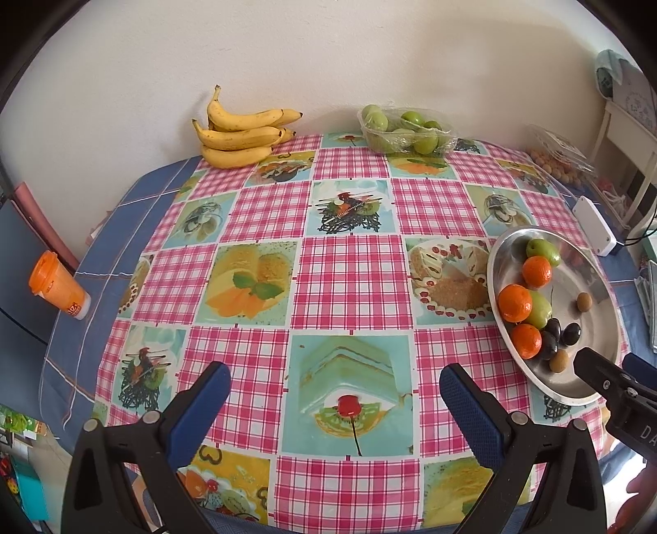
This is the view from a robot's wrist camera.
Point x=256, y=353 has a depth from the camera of 24.2 centimeters.
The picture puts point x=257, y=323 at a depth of 26.0 centimeters.
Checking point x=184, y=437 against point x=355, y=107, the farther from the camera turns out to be point x=355, y=107.
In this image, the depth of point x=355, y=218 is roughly 32.9 centimeters.
